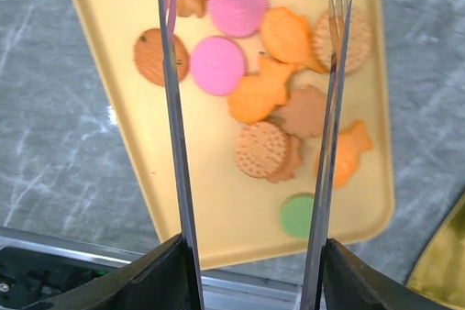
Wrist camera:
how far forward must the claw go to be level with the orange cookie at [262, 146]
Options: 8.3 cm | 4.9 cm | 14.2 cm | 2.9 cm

14.2 cm

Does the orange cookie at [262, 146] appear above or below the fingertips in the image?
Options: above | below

above

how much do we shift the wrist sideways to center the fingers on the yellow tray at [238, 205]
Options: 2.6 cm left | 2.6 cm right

2.6 cm left

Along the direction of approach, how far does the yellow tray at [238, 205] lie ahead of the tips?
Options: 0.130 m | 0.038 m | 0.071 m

0.130 m

